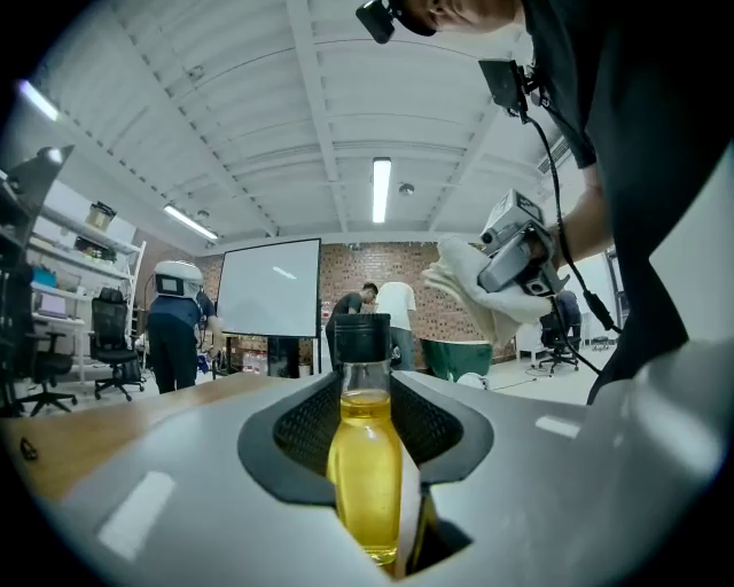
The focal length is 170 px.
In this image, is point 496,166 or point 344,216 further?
point 344,216

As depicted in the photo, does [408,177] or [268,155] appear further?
[408,177]

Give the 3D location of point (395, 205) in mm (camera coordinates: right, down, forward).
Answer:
(520, -1525, 2916)

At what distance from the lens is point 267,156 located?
66.52 inches

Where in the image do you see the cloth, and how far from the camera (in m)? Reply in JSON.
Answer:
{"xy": [471, 287], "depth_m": 0.177}

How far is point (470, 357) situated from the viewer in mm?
2398

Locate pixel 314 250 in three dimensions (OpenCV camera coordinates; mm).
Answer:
(-469, -364, 1526)

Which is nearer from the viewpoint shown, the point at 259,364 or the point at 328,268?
the point at 259,364

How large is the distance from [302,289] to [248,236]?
3.05 m

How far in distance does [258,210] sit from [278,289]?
2.13 metres

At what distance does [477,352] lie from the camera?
2.40m

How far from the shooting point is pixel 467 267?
180 millimetres

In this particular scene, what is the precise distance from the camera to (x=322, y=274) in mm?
3157

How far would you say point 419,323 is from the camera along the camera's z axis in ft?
9.98

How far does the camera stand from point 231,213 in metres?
2.65

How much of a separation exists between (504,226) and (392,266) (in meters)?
3.05

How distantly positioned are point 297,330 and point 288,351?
1.35 meters

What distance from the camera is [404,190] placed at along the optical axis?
2.02m
